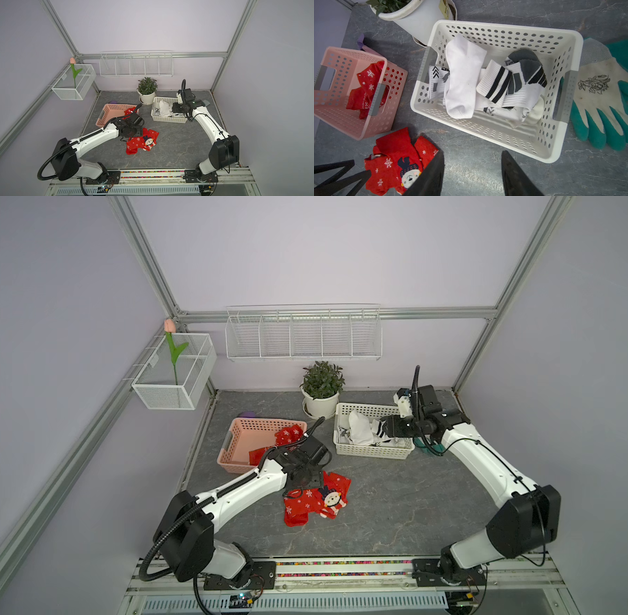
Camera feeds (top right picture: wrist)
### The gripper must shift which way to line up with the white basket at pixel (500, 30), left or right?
right

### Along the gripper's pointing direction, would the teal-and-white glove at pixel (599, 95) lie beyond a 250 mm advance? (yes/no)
No

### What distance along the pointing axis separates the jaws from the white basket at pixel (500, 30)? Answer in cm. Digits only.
19.5

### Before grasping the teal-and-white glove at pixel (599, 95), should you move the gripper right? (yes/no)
Yes

